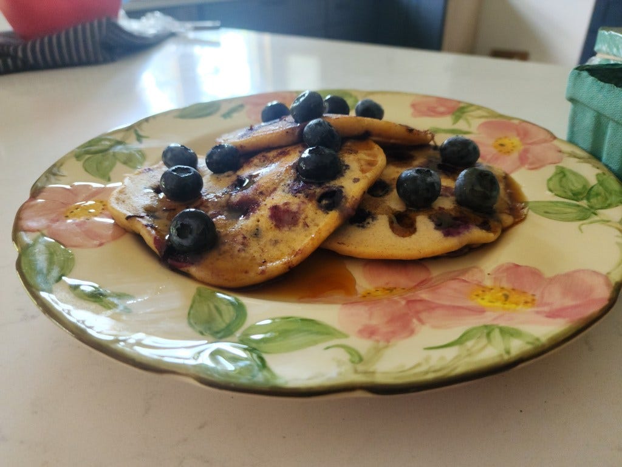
For a 3.3 cm opening, is the blueberry at (192, 231) narrow enough? (Y/N)
Y

Real size comparison: the blueberry pancake at (251, 212) versus the stack of pancakes at (314, 210). Which is bigger? Reply in plain English.
the stack of pancakes

Let me know the depth of the stack of pancakes at (314, 210). Reply in plain English.
Approximately 23.9 cm.

Checking: how far is the blueberry pancake at (251, 212) from my camera right now? Reply in plain English.
Somewhere near 24.6 cm.

Depth to the blueberry at (192, 231), please. Reply in plain English.
Looks like 22.7 cm.

